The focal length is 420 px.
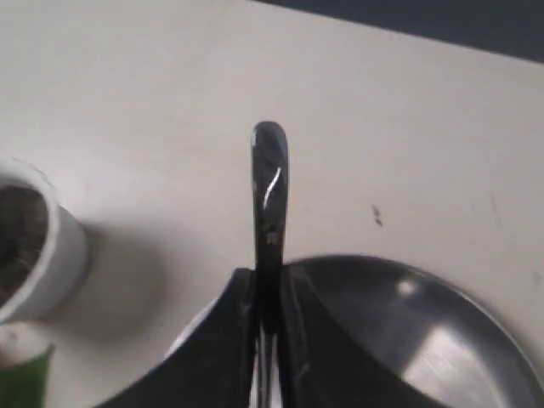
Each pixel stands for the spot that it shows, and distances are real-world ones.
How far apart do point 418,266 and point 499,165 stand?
10.1cm

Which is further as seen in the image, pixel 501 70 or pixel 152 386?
pixel 501 70

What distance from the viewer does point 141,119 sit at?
1.246 feet

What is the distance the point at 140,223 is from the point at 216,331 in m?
0.275

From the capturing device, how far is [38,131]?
1.281 ft

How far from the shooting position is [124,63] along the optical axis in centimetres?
40.9

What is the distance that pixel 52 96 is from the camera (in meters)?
0.405

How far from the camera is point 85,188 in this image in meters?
0.360

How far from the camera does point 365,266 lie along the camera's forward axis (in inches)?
11.42

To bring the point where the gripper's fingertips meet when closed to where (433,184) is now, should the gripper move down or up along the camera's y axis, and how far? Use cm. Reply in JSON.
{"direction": "up", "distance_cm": 3.4}

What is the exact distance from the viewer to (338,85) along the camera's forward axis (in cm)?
36.4

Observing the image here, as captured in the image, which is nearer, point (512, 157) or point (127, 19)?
point (512, 157)

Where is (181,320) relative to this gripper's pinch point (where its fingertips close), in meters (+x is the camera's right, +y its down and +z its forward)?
(-0.065, 0.065, 0.187)

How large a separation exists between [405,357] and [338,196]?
0.120 m

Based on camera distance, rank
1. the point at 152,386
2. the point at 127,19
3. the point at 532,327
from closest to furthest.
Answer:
the point at 152,386 → the point at 532,327 → the point at 127,19

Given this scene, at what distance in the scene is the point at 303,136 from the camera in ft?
1.149

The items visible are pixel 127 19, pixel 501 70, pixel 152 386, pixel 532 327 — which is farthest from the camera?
pixel 127 19

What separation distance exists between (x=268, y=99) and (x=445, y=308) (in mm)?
216

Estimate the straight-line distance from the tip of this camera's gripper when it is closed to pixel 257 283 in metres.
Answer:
0.019

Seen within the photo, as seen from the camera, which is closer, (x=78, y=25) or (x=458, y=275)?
(x=458, y=275)

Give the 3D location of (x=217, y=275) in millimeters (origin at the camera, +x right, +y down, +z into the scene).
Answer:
(-41, 67, 316)

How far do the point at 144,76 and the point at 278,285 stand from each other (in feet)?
1.130

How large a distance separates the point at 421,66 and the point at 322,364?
33.8cm

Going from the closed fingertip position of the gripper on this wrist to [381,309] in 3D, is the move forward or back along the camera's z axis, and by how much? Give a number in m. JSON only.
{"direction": "forward", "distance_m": 0.166}

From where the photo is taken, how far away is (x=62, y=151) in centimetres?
37.8

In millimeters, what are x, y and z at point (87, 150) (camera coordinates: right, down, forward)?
(-163, -33, 375)

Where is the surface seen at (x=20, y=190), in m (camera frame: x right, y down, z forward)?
(-0.173, 0.003, 0.292)
